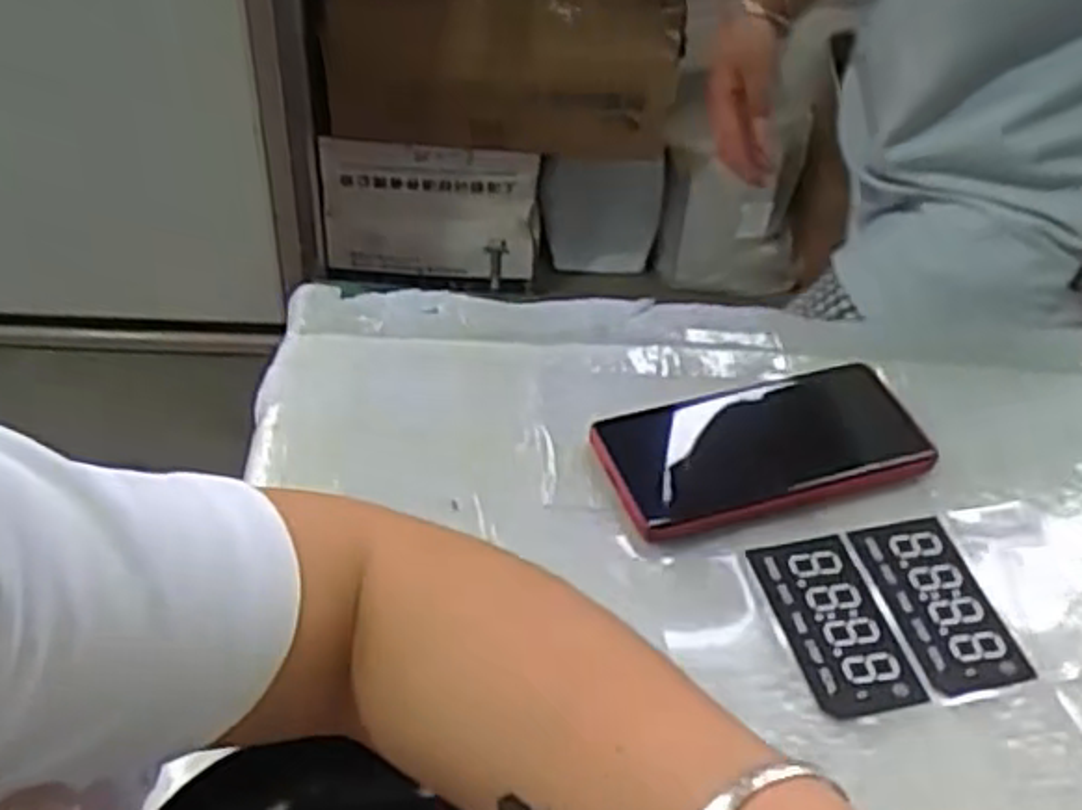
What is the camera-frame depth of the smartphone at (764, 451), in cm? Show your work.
Opposite edges: (611, 486), (910, 415)
Actual size across the line of sight: about 15.9 cm
Apparent size = sqrt((910 - 611)^2 + (486 - 415)^2) = 307 px
Focal length: about 1110 px
Depth = focal length * actual size / apparent size = 1110 * 15.9 / 307 = 57.5 cm
